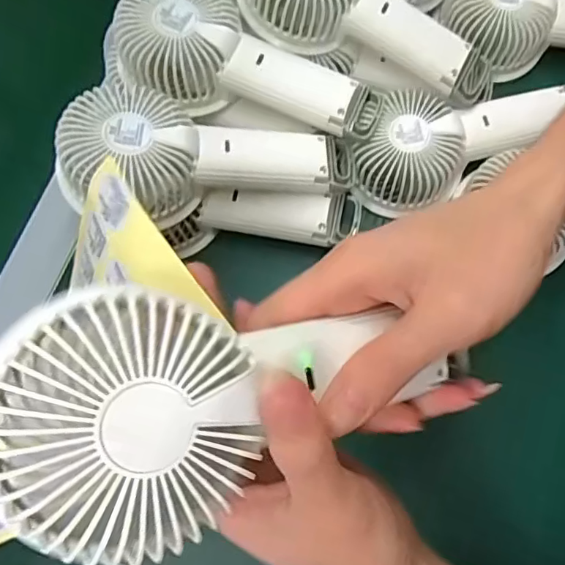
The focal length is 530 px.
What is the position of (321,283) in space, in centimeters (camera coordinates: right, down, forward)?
(1.5, 0.1, 19.9)

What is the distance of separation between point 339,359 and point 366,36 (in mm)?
260

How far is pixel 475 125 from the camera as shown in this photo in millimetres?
364

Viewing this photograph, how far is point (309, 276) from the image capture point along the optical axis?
0.672 feet

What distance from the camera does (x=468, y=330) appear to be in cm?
18.0

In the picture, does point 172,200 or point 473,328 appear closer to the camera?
point 473,328

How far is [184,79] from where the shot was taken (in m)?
0.36

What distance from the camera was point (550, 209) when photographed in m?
0.20

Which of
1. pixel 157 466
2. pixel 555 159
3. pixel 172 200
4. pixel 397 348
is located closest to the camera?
pixel 157 466

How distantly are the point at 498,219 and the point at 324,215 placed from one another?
0.17m

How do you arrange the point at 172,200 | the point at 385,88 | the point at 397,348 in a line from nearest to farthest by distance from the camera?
the point at 397,348 < the point at 172,200 < the point at 385,88

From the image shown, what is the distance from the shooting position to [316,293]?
7.87 inches

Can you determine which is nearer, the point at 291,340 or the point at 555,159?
the point at 291,340

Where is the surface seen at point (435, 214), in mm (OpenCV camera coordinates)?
(60, -26, 203)

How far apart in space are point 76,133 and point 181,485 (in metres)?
0.23

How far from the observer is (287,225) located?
0.36 meters

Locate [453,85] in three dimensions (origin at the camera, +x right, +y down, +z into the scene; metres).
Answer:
(0.119, -0.136, 0.360)

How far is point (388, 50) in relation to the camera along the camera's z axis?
14.24 inches

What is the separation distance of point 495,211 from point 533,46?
25.9cm

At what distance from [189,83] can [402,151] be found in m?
0.15

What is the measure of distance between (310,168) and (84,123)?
0.14 meters

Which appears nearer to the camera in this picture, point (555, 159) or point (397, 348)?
point (397, 348)

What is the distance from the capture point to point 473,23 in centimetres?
38.3
